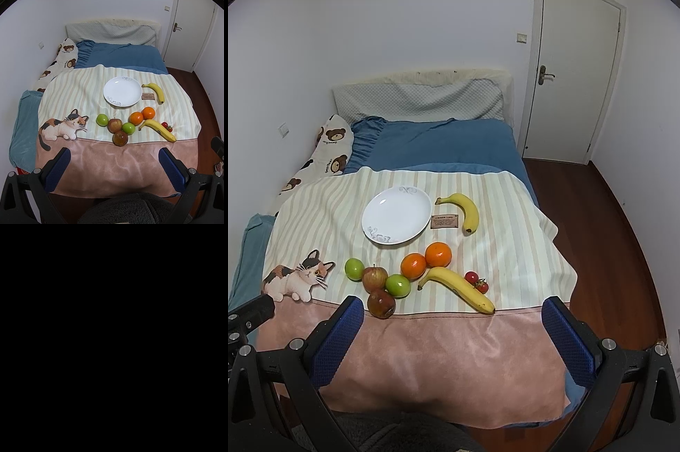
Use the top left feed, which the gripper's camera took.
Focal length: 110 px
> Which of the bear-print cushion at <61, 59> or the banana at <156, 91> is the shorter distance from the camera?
The banana
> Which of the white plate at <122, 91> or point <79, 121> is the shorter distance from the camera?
Point <79, 121>
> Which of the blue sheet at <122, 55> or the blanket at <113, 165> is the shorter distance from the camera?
The blanket
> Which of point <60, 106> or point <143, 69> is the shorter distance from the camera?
Point <60, 106>
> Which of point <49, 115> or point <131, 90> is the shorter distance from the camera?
Point <49, 115>
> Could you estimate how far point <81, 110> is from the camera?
42.1 centimeters
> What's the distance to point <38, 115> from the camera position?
42.8 centimeters
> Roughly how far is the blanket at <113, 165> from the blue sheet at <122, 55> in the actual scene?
126.5 centimeters
